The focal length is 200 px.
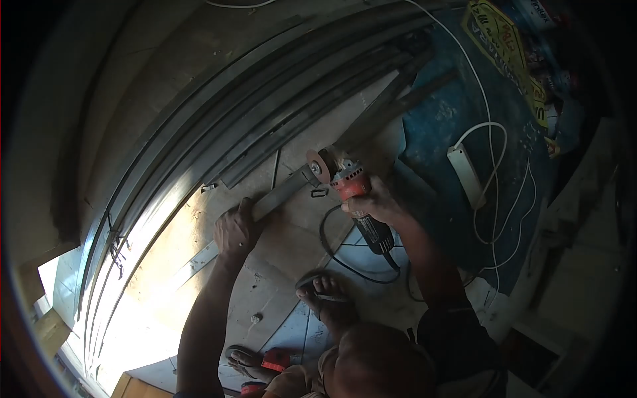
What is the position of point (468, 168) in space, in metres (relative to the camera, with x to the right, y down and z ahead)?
(0.437, -0.093, 0.482)

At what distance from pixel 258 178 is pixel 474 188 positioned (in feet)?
2.052

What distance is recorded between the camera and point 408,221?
350 millimetres

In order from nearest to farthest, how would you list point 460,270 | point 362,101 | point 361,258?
1. point 362,101
2. point 361,258
3. point 460,270

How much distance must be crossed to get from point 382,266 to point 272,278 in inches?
11.65

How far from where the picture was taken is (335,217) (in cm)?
47.6

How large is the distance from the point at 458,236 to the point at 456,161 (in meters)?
0.257

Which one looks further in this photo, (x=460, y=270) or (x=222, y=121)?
(x=460, y=270)

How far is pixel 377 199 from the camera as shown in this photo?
356 mm

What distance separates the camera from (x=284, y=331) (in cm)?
49.3

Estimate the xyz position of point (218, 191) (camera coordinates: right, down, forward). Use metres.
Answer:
(-0.227, -0.019, 0.413)

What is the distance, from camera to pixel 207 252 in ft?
1.312

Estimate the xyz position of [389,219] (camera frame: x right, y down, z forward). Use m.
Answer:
(0.124, 0.035, 0.353)

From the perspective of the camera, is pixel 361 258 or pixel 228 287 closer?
pixel 228 287

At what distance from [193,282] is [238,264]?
0.192m

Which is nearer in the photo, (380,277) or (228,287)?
(228,287)

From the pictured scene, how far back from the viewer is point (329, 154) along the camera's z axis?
1.176ft

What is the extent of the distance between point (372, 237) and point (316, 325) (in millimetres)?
335

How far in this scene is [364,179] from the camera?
1.224 feet

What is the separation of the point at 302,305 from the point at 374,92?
0.590m

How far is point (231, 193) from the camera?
417mm

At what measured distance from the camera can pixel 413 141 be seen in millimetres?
474

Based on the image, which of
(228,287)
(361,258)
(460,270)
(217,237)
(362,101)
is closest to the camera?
(228,287)
